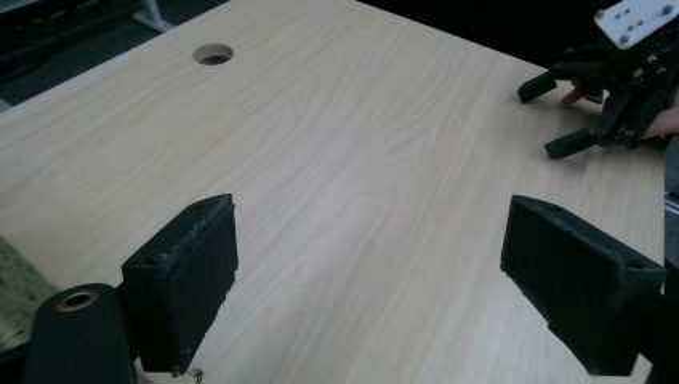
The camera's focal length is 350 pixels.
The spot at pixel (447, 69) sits 0.454 m from the camera.
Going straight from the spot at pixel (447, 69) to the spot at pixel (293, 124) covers 0.226 m.
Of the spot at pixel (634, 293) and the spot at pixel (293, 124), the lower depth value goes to the spot at pixel (634, 293).
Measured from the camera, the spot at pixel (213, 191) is 0.306 m away.
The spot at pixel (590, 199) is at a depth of 0.336 m.
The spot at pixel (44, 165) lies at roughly 0.309 m from the camera.
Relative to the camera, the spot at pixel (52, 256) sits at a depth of 0.258 m.
